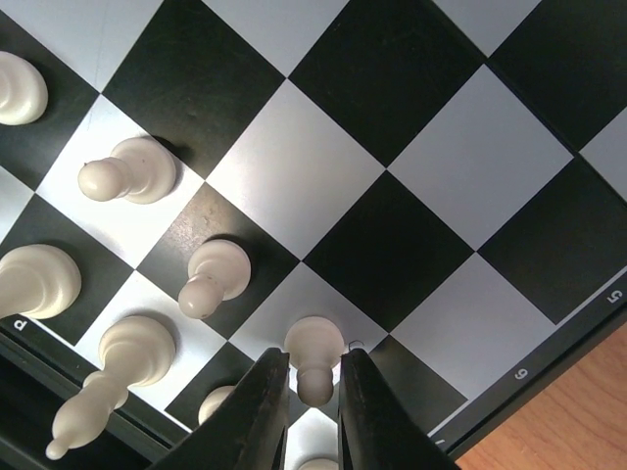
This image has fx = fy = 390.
Let me know whether the spot at pixel 609,119 is farther from the camera than 40 mm.
=> Yes.
Along the viewing direction, how far away is the spot at pixel 282,425? Report lengths in mm.
=> 83 mm.
Please tell me the depth of the spot at pixel 498,319 as seen from the camera. Report lengths in mm.
=> 102 mm.
The spot at pixel 79,36 closer than 40 mm to the lens?
=> No.
How far is the spot at pixel 44,81 from me, looking through this camera? Report lengths in mm.
=> 90 mm.
